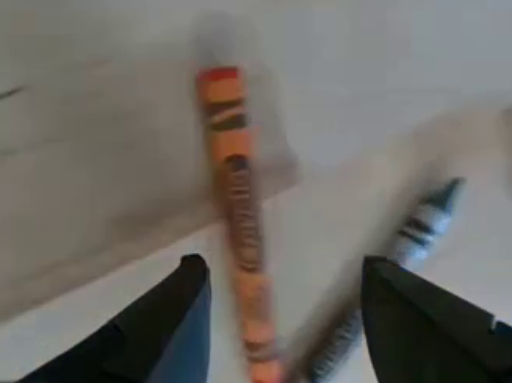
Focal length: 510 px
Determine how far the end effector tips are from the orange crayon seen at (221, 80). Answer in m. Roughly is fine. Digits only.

0.05

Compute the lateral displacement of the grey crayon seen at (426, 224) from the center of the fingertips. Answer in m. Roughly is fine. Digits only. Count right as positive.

0.04

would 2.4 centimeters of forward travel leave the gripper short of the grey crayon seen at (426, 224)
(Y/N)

Y

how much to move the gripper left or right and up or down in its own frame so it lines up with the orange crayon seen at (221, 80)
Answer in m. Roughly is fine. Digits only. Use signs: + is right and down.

(-0.02, -0.04)

